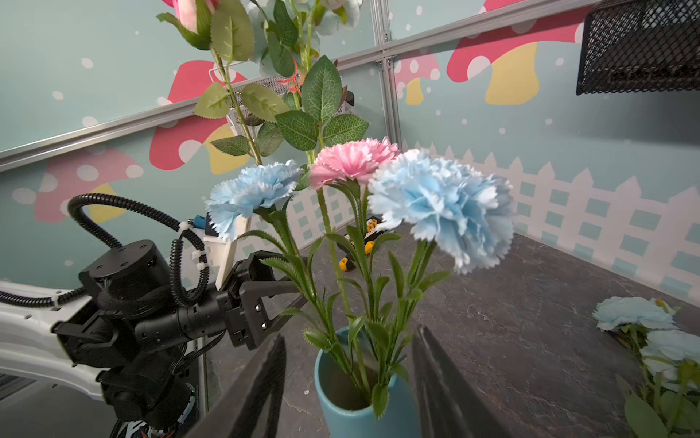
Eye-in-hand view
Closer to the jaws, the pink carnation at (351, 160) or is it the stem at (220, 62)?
Looks like the pink carnation.
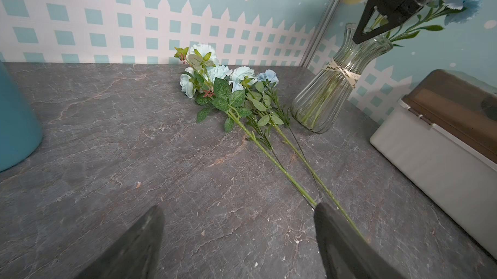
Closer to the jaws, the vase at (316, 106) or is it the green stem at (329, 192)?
Looks like the green stem.
